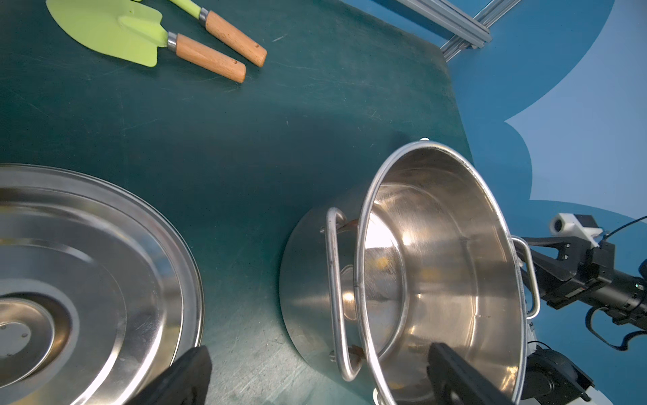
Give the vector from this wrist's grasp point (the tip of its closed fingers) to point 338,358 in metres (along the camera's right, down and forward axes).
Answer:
(0.010, 0.027, 0.031)

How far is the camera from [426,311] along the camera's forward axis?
0.36m

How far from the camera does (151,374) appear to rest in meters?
0.21

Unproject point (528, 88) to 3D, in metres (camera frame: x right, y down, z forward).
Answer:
(0.503, -0.276, 0.544)

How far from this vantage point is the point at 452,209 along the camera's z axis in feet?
1.04

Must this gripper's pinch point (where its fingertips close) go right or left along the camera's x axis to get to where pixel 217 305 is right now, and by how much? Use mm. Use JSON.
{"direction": "left", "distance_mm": 113}

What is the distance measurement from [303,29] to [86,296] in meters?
0.44

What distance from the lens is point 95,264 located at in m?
0.20

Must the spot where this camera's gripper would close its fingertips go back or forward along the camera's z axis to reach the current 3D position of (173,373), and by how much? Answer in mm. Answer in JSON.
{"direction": "back", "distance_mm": 22}

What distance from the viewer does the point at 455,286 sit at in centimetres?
33.4

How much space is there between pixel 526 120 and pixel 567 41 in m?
0.16

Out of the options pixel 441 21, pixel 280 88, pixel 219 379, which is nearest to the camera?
pixel 219 379

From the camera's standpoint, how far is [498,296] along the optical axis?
0.950 feet

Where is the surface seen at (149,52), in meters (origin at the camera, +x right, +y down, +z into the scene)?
(-0.189, -0.163, 0.249)

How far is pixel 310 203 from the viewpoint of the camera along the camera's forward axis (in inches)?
13.02

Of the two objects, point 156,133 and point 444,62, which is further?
point 444,62

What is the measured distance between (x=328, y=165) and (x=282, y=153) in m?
0.08

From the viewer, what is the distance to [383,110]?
460 millimetres

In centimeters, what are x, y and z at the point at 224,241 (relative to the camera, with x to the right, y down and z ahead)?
(-11.1, 3.3, 26.3)

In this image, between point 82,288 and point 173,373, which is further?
point 82,288

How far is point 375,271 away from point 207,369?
0.32 metres

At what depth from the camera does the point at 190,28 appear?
287 mm

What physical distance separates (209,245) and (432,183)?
0.28 metres

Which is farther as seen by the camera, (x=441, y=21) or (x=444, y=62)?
(x=444, y=62)

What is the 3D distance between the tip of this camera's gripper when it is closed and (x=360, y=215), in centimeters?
8.4

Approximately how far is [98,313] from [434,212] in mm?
393

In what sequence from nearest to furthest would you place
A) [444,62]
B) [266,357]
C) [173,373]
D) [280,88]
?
[173,373] < [266,357] < [280,88] < [444,62]
